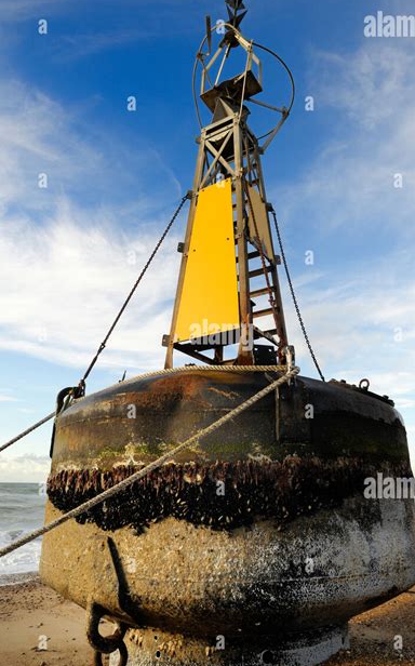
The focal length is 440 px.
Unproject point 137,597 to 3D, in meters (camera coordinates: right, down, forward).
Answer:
(-0.48, 1.83, 2.98)

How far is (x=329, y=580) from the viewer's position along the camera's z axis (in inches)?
118

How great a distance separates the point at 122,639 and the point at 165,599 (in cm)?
65

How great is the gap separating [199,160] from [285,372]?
3.99m

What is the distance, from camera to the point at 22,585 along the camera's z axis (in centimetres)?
943

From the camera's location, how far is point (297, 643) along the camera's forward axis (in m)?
3.32

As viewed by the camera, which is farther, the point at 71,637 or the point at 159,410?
the point at 71,637

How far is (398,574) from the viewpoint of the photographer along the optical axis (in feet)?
11.3

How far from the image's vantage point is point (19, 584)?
31.4 ft

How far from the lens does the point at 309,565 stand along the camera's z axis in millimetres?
2947

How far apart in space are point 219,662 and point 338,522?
1.40 m

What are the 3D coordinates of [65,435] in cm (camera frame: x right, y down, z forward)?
(-124, 89, 387)

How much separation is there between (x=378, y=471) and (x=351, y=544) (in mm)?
641

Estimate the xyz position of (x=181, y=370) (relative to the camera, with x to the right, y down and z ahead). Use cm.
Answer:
(-21, 31, 361)

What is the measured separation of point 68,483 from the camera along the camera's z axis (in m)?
3.55

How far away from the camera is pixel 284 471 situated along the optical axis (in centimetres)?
303

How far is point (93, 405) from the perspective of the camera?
364cm

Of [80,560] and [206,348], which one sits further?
[206,348]

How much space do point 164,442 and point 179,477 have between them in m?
0.28

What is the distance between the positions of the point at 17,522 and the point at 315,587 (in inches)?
919

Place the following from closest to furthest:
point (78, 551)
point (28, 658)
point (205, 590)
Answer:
point (205, 590) < point (78, 551) < point (28, 658)

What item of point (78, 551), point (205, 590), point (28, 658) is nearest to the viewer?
point (205, 590)

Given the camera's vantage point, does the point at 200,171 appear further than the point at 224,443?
Yes
